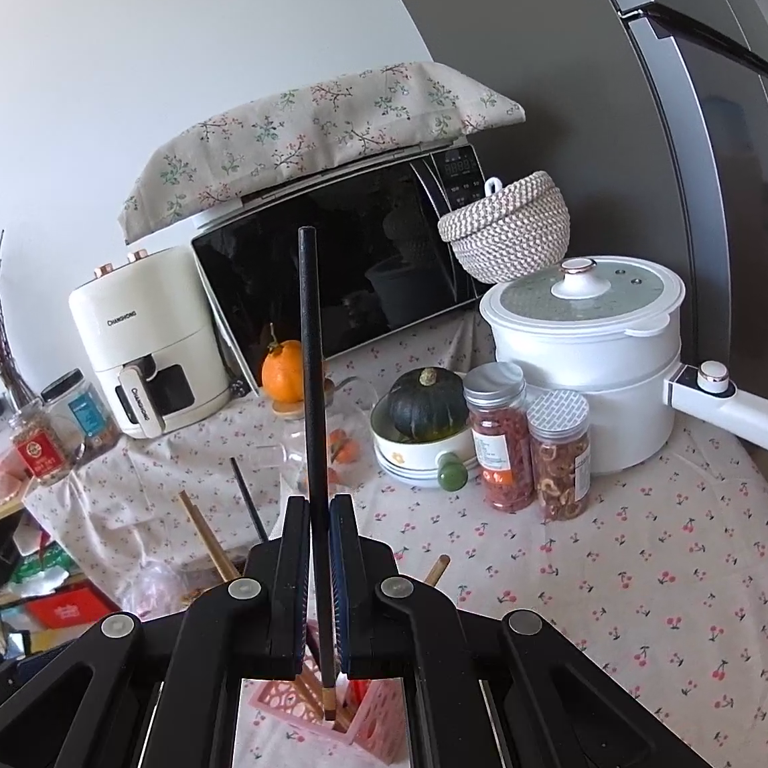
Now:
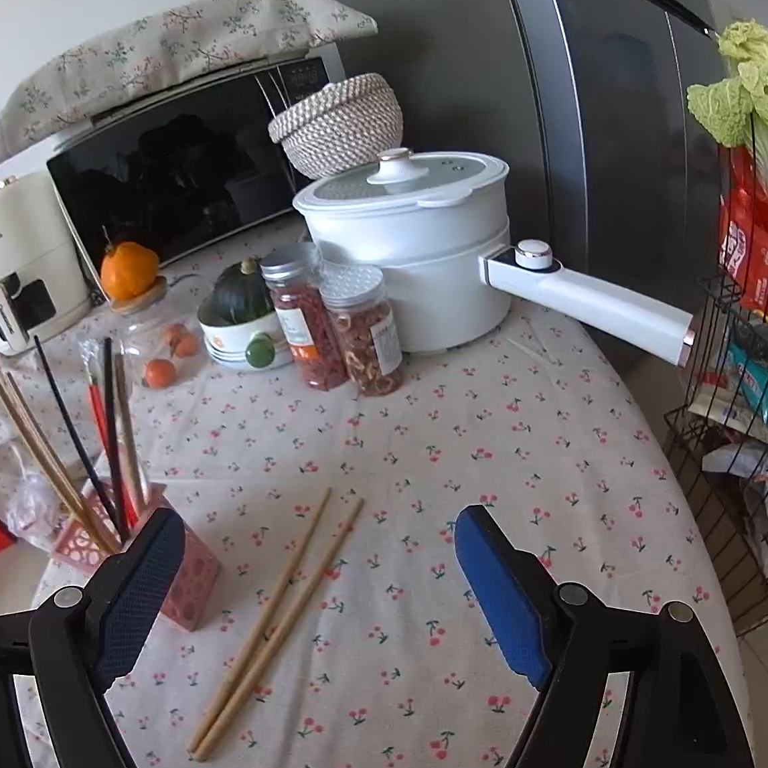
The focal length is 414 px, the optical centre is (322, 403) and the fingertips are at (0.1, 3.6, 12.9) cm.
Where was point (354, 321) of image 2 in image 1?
[559, 451]
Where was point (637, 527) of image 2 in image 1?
out of view
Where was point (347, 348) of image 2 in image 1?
[545, 475]
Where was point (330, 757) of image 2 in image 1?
out of view
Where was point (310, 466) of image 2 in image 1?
[508, 596]
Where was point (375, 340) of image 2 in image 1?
[577, 469]
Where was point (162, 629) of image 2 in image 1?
[354, 762]
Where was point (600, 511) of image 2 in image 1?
[761, 622]
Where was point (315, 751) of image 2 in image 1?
out of view
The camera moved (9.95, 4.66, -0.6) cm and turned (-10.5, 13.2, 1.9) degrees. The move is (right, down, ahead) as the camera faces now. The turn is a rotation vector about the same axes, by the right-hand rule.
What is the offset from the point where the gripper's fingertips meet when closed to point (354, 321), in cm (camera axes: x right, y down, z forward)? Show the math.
In image 1: (559, 451)
Lens distortion: too large to triangulate
Depth ≈ 35.9 cm
Right of the camera = (x - centre x) × depth / focal length = (354 - 322) × 35.9 / 414 = 2.8 cm
Down from the camera = (y - centre y) × depth / focal length = (321 - 403) × 35.9 / 414 = -7.1 cm
From the fingertips = (right, down, depth) - fingertips = (2.8, -7.1, 35.9) - (0.1, 3.6, 12.9) = (2.7, -10.7, 23.0) cm
Between the fingers? no
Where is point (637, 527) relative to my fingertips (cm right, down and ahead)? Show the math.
In image 1: out of view, so can't triangulate
Depth ≈ 22.3 cm
Right of the camera ≈ 22.7 cm
Down from the camera ≈ 9.0 cm
From the fingertips = (right, down, depth) - fingertips = (22.7, 9.0, 22.3) - (0.1, 3.6, 12.9) = (22.6, 5.4, 9.4) cm
Between the fingers? no
